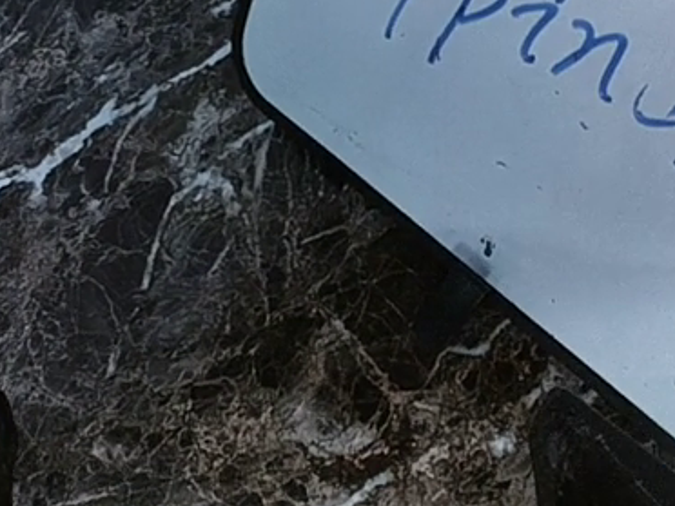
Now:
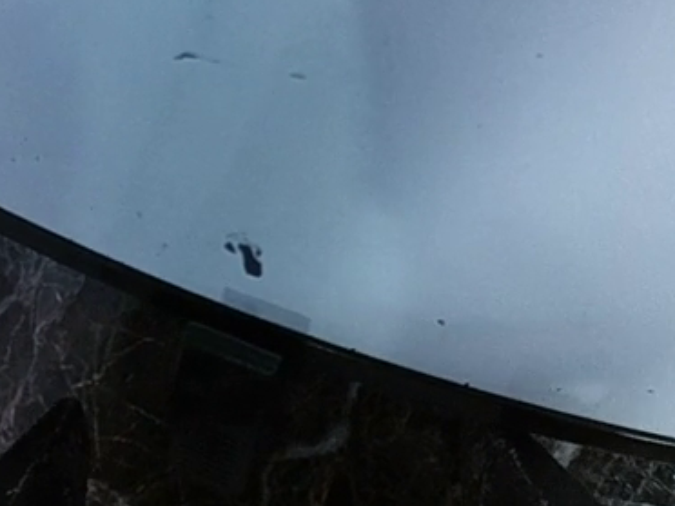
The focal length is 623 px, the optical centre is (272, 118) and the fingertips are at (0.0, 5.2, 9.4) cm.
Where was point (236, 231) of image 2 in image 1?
[489, 235]
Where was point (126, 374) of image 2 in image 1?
[391, 283]
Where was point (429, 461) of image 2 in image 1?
[519, 378]
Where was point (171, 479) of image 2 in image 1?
[392, 344]
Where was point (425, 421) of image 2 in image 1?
[525, 357]
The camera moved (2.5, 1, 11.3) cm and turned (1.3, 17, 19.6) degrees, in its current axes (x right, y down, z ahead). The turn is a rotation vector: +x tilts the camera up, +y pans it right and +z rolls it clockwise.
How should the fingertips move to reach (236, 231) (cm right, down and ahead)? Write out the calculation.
Match in image 1: (489, 235)
Lens distortion: too large to triangulate
Depth by eye ≈ 8.0 cm
Right of the camera = (x - centre x) * depth / focal length = (236 - 272) * 8.0 / 623 = -0.5 cm
Down from the camera = (y - centre y) * depth / focal length = (231 - 118) * 8.0 / 623 = 1.5 cm
From the fingertips = (right, down, depth) - fingertips = (-0.5, 1.5, 8.0) - (0.0, 5.2, 9.4) = (-0.5, -3.7, -1.4) cm
Would closing now pinch that exact spot? no
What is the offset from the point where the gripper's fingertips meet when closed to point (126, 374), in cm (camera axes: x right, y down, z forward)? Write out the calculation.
Match in image 1: (391, 283)
Lens distortion: too large to triangulate
Depth by eye ≈ 10.8 cm
Right of the camera ≈ -2.8 cm
Down from the camera ≈ 4.8 cm
From the fingertips = (right, down, depth) - fingertips = (-2.8, 4.8, 10.8) - (0.0, 5.2, 9.4) = (-2.8, -0.4, 1.4) cm
Would closing now pinch that exact spot? maybe
